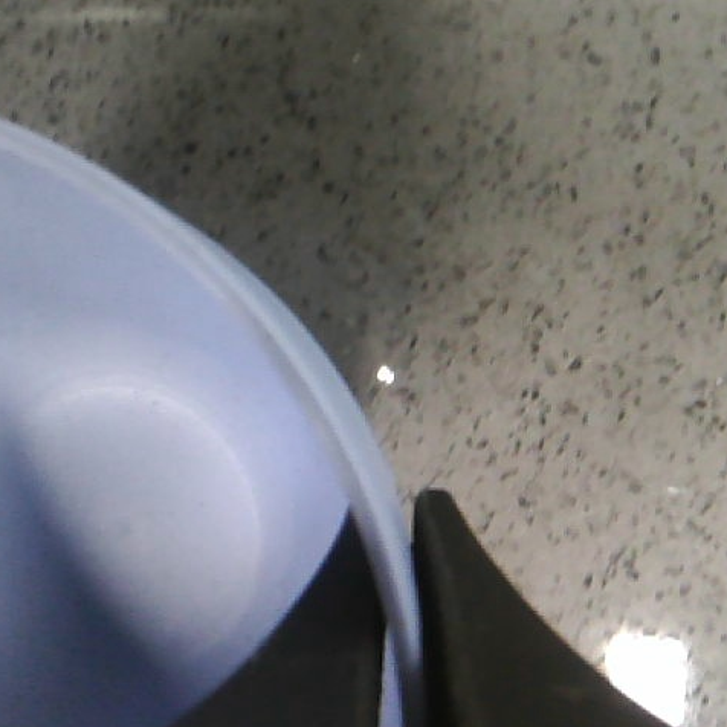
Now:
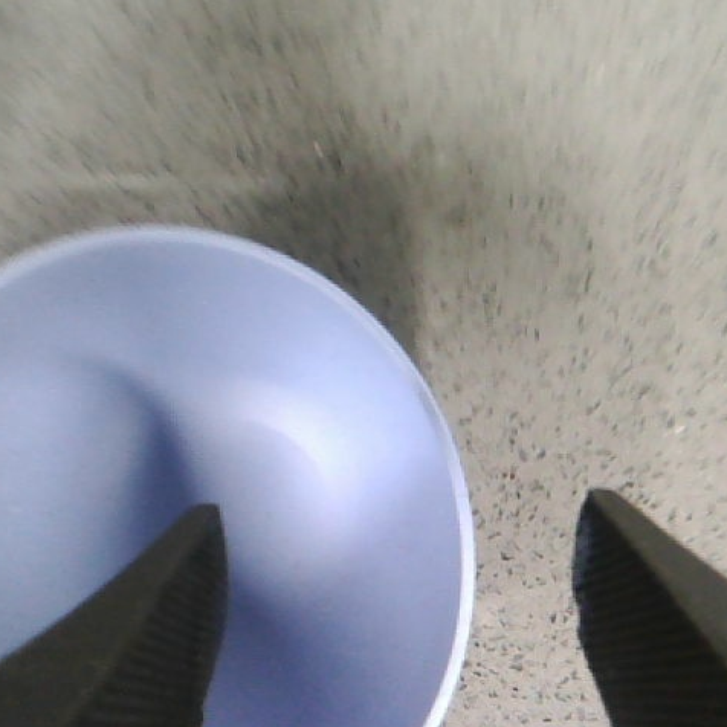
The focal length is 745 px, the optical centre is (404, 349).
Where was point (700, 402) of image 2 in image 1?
out of view
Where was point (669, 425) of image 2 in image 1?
out of view
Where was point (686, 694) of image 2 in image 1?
on the gripper
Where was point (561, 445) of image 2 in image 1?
[604, 350]
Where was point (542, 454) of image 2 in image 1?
[578, 363]
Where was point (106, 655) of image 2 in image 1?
on the gripper
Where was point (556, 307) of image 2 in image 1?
[603, 153]
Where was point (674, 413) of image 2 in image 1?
out of view
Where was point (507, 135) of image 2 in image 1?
out of view
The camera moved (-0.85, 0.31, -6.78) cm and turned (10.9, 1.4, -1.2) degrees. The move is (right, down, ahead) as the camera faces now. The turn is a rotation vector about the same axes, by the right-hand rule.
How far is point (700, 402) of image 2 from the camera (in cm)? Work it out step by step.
Same point in image 1: out of view, so can't triangulate
Estimated depth ≈ 23.4 cm
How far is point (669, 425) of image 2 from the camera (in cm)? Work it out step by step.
Same point in image 1: out of view, so can't triangulate
Estimated depth ≈ 23.4 cm
